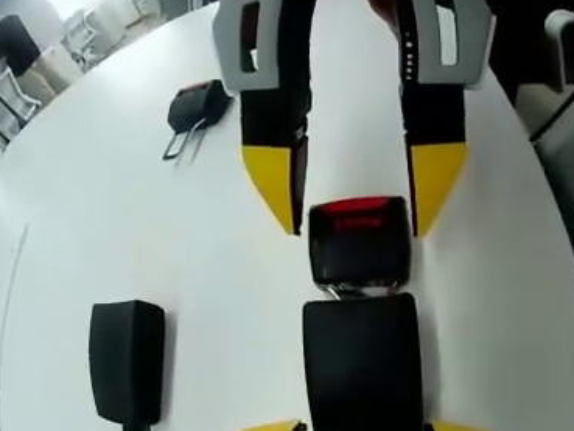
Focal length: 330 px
**How far off is the spot at (x=472, y=137) from the spot at (x=388, y=55)? [cm] Leave out the unit.**
12.2

**is the spot at (x=274, y=148) nearer to camera compared to the spot at (x=388, y=55)
(yes/no)**
yes

**i need the depth for the spot at (x=472, y=137)
[cm] Leave out the unit.**
19.0

